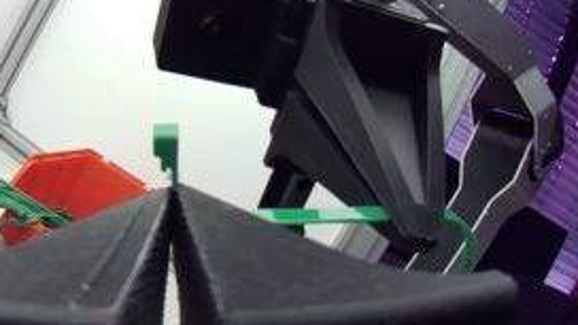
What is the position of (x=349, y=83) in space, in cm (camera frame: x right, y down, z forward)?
(1.8, -2.2, 14.0)

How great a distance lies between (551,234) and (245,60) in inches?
75.26

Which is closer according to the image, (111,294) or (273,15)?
(111,294)

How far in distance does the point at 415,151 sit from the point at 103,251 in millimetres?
103

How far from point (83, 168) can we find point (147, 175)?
0.15 metres

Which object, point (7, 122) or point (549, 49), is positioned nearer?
point (7, 122)

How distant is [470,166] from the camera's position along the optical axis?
0.41 m

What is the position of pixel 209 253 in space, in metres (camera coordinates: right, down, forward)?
(-0.010, 0.013, 0.064)

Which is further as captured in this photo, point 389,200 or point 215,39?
point 215,39

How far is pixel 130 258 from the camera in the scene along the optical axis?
2.44 inches

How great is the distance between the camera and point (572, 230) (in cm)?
244.2

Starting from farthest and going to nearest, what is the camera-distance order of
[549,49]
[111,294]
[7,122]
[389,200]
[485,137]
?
[549,49]
[7,122]
[485,137]
[389,200]
[111,294]

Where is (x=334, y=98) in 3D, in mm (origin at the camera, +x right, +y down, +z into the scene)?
(14, -19, 145)

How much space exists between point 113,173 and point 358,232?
0.40m

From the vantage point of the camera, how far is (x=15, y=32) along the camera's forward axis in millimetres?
790

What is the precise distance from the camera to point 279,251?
0.218 ft

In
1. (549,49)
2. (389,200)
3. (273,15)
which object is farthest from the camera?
(549,49)

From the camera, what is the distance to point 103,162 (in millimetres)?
714

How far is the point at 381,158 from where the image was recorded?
0.13 m

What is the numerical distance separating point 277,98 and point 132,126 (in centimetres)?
69.6

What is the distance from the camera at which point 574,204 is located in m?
2.44

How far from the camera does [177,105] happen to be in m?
0.83

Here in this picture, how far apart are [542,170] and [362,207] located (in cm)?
33.3
